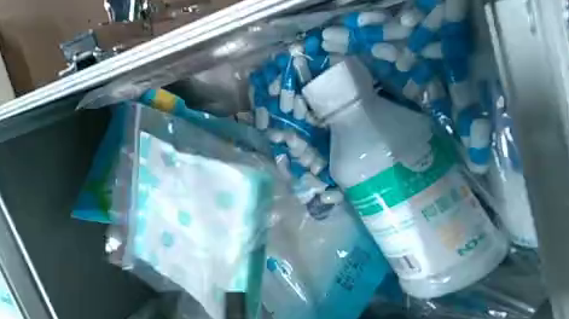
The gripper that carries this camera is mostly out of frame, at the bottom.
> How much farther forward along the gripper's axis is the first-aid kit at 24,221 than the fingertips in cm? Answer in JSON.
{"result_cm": 9.1}
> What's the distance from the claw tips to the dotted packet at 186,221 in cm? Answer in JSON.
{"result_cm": 4.9}
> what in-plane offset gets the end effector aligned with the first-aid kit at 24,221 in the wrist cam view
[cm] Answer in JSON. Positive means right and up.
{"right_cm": -10.0, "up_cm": 0.6}
